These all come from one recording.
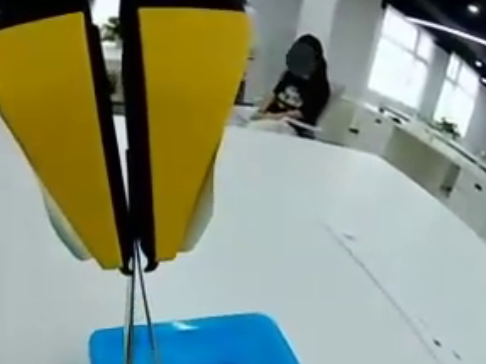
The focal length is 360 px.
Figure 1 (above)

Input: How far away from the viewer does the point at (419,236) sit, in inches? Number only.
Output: 25
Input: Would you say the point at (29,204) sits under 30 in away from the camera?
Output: yes
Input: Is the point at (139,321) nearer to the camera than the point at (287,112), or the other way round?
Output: point at (139,321)
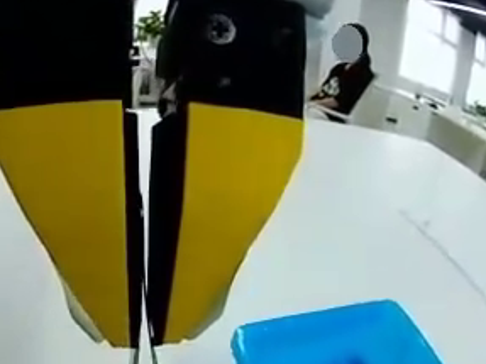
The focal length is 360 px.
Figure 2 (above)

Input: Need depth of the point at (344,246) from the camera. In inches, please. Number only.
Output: 15
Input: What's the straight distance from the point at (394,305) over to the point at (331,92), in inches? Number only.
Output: 90
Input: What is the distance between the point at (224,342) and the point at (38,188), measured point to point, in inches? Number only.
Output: 8
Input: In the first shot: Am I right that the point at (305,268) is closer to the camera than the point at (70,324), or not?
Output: no
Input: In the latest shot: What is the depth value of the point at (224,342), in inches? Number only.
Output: 9
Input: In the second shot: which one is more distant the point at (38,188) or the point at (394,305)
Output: point at (394,305)
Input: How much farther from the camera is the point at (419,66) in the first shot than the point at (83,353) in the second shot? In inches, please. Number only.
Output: 190
